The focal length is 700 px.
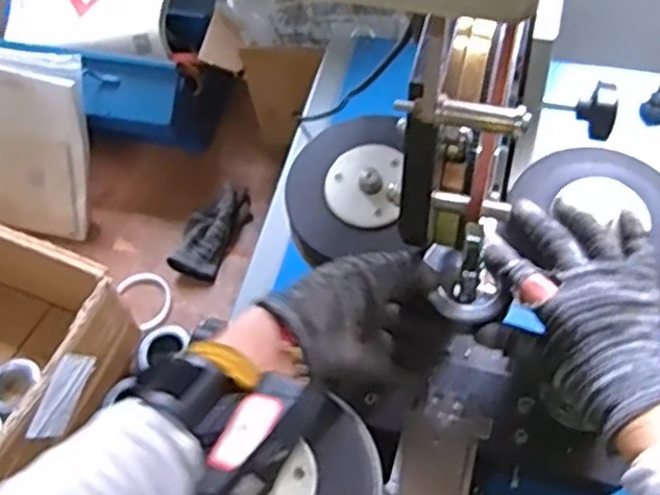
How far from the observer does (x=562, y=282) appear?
0.45 meters

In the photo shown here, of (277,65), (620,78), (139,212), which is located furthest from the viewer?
(139,212)

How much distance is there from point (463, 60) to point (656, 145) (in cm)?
42.3

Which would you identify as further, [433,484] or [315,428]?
[433,484]

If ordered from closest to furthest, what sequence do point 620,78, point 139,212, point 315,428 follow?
point 315,428
point 620,78
point 139,212

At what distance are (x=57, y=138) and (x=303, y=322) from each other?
0.73 meters

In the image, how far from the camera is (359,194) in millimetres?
527

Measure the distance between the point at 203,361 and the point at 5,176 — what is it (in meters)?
0.77

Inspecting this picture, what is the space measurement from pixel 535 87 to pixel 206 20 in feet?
1.90

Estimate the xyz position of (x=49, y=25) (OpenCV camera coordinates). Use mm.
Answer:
(-425, -340, 1079)

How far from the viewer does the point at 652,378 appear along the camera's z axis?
0.41 metres

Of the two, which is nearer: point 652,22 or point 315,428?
point 315,428

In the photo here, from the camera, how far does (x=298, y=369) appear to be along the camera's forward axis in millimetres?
414

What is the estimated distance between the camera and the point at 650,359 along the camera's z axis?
0.42 metres

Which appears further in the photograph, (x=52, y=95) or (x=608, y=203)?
(x=52, y=95)

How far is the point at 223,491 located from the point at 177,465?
0.03 metres

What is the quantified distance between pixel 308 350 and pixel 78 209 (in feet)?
2.40

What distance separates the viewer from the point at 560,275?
0.45 metres

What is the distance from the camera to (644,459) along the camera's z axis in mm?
385

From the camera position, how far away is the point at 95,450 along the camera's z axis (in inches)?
14.09

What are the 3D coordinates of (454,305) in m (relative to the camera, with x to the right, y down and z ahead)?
(0.087, 0.040, 0.490)

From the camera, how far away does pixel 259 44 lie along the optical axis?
0.98m

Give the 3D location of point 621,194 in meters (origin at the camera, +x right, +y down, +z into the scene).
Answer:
(0.213, -0.039, 0.496)
